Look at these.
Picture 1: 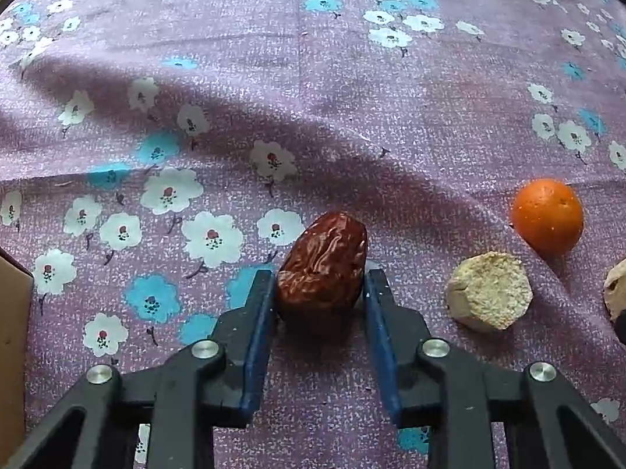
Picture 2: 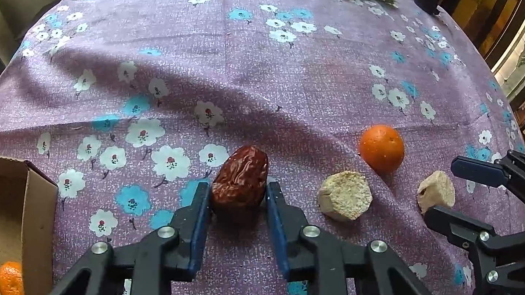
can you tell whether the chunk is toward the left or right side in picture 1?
right
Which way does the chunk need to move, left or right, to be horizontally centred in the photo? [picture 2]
left
